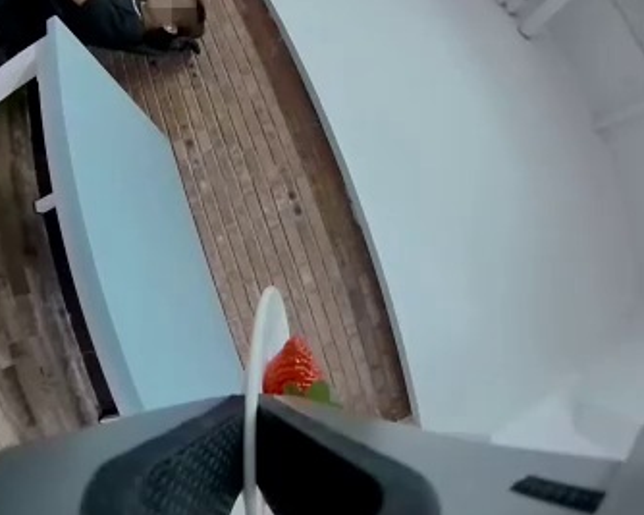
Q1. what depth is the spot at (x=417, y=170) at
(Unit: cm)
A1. About 119.0 centimetres.

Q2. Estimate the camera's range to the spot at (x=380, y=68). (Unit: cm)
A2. It's about 117.7 centimetres away.

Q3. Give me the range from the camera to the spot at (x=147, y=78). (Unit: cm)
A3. Maybe 111.2 centimetres.

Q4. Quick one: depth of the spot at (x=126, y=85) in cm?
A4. Roughly 108.9 centimetres.

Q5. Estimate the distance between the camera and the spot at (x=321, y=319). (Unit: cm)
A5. 125.0 centimetres from the camera.

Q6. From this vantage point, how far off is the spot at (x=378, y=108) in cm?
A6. The depth is 116.8 centimetres.

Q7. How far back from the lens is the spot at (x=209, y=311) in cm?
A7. The spot at (x=209, y=311) sits about 95.3 centimetres away.

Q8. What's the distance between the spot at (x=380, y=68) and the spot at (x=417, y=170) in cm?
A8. My estimate is 48.3 centimetres.

